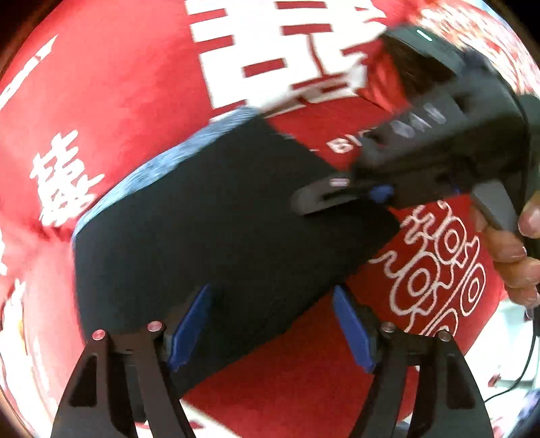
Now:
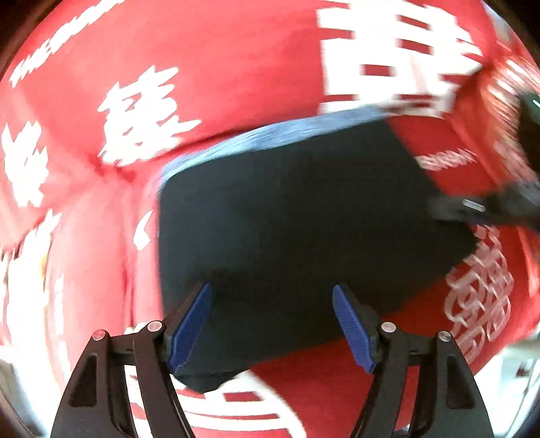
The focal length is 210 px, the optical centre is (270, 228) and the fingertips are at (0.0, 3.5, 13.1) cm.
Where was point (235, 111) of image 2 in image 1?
[130, 154]
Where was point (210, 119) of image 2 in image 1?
[111, 170]
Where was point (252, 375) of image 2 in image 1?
[188, 404]
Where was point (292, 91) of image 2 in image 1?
[177, 116]
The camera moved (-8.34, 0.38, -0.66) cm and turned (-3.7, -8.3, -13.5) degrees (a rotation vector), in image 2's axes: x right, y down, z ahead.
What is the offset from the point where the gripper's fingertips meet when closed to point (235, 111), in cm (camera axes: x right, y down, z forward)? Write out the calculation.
In image 1: (130, 154)
Lens distortion: too large to triangulate
Estimated depth ≈ 26.3 cm
Right of the camera ≈ -5.0 cm
Down from the camera ≈ -16.8 cm
From the fingertips = (right, down, depth) − fingertips = (-5.0, -16.8, 26.3) − (0.0, 3.5, 13.1) = (-5.0, -20.3, 13.2) cm
Would the fingertips close on that exact spot? no
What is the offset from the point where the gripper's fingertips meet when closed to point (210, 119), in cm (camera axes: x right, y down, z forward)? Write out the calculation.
In image 1: (111, 170)
Lens distortion: too large to triangulate
Estimated depth ≈ 26.9 cm
Right of the camera ≈ -8.9 cm
Down from the camera ≈ -16.1 cm
From the fingertips = (right, down, depth) − fingertips = (-8.9, -16.1, 26.9) − (0.0, 3.5, 13.1) = (-8.9, -19.6, 13.8) cm
Would the fingertips close on that exact spot? no
